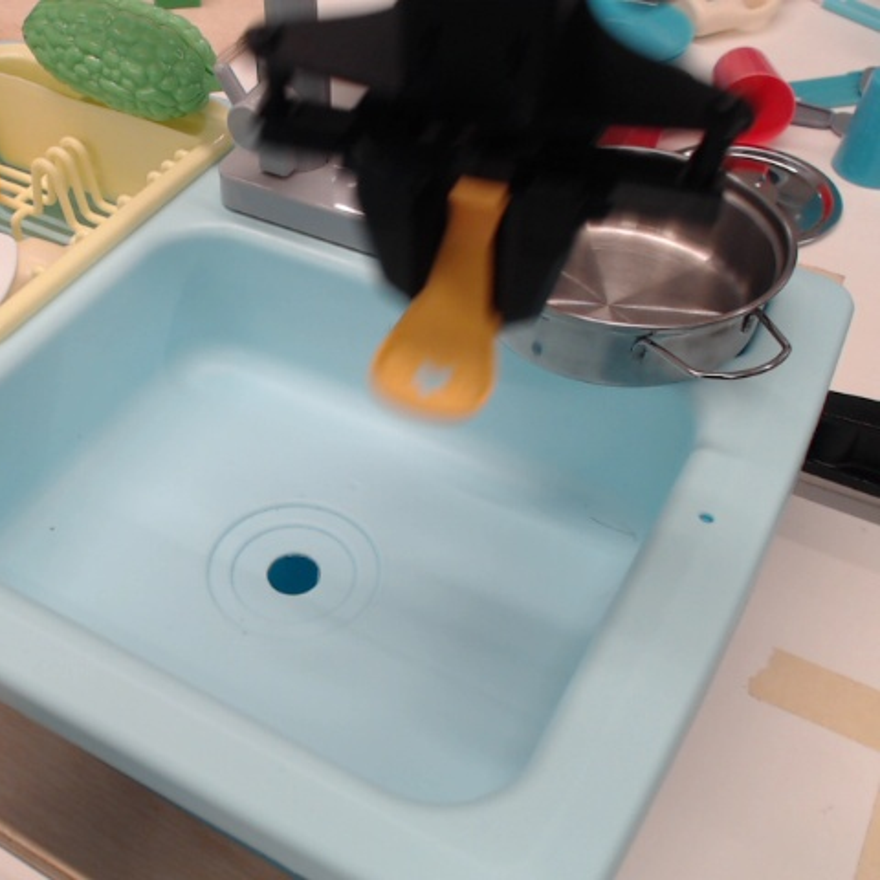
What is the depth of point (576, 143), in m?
0.227
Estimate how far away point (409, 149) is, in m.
0.240
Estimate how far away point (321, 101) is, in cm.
25.1
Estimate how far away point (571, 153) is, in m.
0.228
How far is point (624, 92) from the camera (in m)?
0.218
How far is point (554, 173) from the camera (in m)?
0.228
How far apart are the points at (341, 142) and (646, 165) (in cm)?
6.6
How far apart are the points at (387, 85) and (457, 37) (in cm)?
2.1
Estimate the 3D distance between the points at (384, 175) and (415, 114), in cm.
1.6
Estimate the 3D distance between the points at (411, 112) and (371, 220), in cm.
2.6
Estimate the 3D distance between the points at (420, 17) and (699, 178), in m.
0.067
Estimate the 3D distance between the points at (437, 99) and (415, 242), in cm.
4.2
